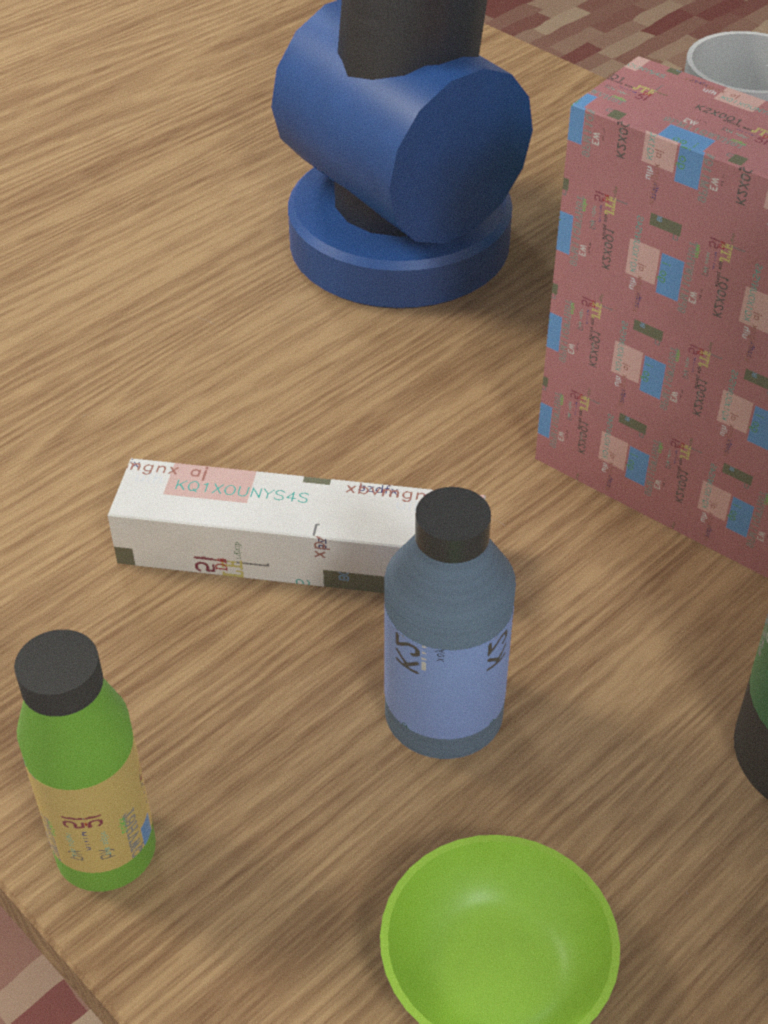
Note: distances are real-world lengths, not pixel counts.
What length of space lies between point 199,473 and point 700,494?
0.250m

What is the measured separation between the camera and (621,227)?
0.635 m

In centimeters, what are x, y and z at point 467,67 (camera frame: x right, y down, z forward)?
(4.6, -24.5, 77.8)

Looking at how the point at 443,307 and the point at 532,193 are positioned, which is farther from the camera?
the point at 532,193

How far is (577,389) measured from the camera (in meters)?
0.713

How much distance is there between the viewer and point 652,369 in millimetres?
673

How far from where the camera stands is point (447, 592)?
0.561 meters

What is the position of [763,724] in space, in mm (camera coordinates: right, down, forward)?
(160, 89, 594)

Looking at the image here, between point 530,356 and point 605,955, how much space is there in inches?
15.28

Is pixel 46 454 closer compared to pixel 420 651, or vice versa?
pixel 420 651

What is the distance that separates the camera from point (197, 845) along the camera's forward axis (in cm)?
59.8

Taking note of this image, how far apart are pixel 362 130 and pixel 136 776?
1.328 feet

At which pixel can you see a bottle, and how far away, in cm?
(448, 628), 56.5 cm

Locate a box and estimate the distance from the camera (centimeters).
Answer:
(260,524), 68.1 centimeters

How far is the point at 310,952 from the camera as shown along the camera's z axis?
564 mm

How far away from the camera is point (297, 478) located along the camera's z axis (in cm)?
70.4

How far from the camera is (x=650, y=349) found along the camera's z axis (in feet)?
2.185

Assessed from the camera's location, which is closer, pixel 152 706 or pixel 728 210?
pixel 728 210

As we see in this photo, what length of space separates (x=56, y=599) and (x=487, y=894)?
0.262 meters
